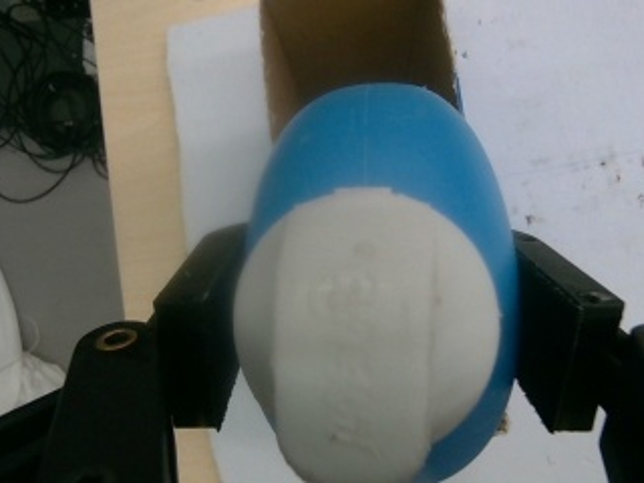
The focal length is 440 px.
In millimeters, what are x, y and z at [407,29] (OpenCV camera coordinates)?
(58, -143, 293)

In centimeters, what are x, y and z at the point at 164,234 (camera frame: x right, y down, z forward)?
(-15.7, -0.7, 43.6)

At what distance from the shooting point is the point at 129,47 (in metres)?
0.457

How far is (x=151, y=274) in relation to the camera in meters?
0.435

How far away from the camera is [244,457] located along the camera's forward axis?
38.8cm

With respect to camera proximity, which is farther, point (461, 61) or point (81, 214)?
point (81, 214)

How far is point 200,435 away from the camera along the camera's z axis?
1.301 feet

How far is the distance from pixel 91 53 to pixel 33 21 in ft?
0.619

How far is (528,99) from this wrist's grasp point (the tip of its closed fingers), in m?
0.335

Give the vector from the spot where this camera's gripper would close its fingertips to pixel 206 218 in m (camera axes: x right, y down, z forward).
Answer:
(-0.120, -0.030, 0.303)

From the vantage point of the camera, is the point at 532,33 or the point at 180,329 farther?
the point at 532,33

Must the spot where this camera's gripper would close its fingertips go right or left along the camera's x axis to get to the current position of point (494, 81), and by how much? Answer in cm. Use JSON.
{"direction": "right", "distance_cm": 14.0}

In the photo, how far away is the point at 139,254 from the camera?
44.0cm

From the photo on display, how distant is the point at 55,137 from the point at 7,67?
0.231 metres

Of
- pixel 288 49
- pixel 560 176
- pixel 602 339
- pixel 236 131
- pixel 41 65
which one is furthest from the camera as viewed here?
pixel 41 65

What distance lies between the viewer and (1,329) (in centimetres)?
116.3

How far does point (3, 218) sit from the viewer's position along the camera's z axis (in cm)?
123.2

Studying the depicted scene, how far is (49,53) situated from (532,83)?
120.2 cm

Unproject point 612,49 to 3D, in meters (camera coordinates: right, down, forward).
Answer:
(0.247, -0.163, 0.367)

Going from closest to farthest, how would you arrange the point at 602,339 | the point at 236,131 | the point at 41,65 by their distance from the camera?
the point at 602,339 → the point at 236,131 → the point at 41,65

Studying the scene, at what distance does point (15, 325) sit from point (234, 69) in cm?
113.8

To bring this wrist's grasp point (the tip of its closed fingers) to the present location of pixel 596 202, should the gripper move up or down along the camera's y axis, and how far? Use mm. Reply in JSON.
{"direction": "up", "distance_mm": 40}

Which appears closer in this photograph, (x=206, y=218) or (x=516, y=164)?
(x=516, y=164)

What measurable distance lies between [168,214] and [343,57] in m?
0.232

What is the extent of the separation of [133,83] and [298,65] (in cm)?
22.5

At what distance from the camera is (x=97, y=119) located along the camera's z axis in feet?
3.742

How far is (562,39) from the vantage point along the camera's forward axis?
373 millimetres
